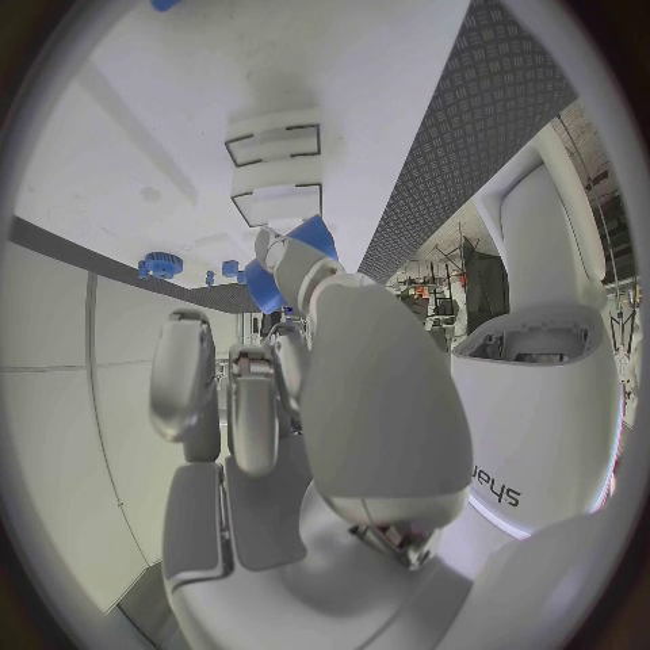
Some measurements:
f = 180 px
<question>What is the direct line distance between the point at [234, 243] and the point at [248, 163] (cm)? Leave out the unit.</question>
<answer>12.7</answer>
<question>How far off is the point at [234, 243] from whoever took this picture (cm)? Leave out the unit.</question>
<answer>20.6</answer>
<question>Would the point at [209, 230] be farther from the viewpoint than the point at [405, 145]?</question>
<answer>yes</answer>
